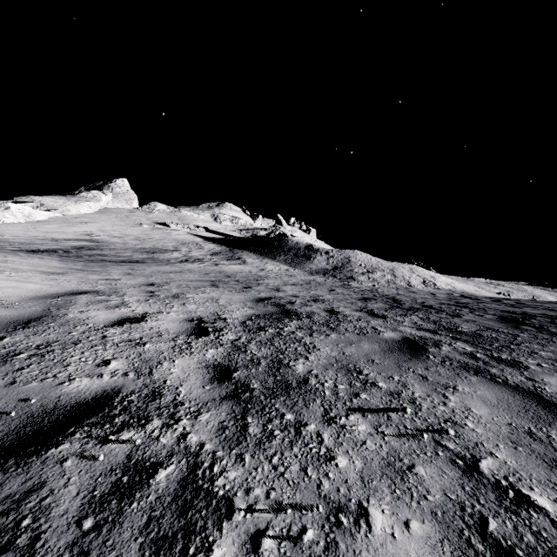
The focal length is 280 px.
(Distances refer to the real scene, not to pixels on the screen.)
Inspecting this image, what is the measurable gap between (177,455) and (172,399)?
25.1 inches

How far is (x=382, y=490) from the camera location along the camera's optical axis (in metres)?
1.52

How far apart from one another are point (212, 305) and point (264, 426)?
13.1ft

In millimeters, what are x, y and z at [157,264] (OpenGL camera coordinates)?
(-6783, 808, -15672)

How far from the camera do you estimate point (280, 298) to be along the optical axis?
789 centimetres

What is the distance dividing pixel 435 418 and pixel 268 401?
4.44ft

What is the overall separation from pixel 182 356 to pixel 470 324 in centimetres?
598

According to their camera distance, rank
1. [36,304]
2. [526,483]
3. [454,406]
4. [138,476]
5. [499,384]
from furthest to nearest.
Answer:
[36,304]
[499,384]
[454,406]
[526,483]
[138,476]

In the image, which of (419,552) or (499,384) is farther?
(499,384)

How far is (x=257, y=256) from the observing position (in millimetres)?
26562

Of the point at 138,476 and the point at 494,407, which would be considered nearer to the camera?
the point at 138,476

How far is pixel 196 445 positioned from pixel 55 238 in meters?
25.4

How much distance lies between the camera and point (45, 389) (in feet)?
7.09

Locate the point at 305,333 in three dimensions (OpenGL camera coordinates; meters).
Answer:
(0.43, -0.87, -4.40)

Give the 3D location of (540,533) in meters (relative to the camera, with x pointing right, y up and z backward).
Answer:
(1.25, -1.22, -1.33)

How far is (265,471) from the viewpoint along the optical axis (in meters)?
1.61

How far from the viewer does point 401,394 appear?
2.59 meters

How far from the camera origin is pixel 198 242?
32625 millimetres

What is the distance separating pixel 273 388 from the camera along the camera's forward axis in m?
2.59

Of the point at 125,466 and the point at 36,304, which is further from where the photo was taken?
the point at 36,304

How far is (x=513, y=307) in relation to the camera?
9188mm

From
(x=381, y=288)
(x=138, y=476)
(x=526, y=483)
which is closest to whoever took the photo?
(x=138, y=476)

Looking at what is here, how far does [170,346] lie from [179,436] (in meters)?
1.62
